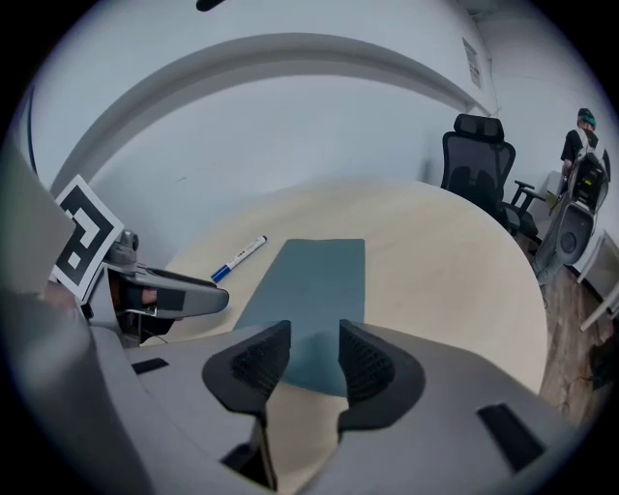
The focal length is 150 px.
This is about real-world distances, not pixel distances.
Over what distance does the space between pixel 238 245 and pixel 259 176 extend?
0.518m

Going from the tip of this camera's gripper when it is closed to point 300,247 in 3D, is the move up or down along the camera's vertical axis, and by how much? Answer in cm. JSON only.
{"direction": "up", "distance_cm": 5.2}

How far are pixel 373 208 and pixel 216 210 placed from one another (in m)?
0.782

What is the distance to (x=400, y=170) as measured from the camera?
3.292 ft

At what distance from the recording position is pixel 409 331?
138mm

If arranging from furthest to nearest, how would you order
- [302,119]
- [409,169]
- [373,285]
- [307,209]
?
[409,169] > [302,119] > [307,209] > [373,285]

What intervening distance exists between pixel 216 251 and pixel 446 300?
502 millimetres

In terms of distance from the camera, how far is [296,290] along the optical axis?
0.685ft

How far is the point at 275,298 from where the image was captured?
20.6 centimetres

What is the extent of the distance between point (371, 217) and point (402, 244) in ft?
0.394

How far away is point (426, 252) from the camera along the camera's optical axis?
0.723 feet

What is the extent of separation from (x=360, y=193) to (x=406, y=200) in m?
0.162

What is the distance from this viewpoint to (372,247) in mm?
253

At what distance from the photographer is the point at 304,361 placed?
13.5cm

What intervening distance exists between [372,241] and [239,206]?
2.276 ft

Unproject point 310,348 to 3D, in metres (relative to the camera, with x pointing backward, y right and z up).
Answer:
(-0.143, -0.003, -0.112)

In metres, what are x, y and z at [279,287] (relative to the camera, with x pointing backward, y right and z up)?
(-0.221, -0.054, -0.063)

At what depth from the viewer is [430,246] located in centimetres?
22.9

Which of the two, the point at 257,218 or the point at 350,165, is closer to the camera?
the point at 257,218

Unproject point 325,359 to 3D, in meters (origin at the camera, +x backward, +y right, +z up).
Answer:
(-0.132, 0.012, -0.118)

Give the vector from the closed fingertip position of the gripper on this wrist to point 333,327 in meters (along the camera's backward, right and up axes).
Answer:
(-0.052, 0.030, -0.041)

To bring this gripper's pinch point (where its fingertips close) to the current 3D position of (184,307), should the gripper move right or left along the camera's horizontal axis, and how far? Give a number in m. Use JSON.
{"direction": "left", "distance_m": 0.117}

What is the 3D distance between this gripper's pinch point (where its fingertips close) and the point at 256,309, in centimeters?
12.2

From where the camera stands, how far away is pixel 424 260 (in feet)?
0.684

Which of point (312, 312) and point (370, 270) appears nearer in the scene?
point (312, 312)

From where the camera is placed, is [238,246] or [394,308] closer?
[394,308]

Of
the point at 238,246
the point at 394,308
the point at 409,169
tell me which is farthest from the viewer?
the point at 409,169
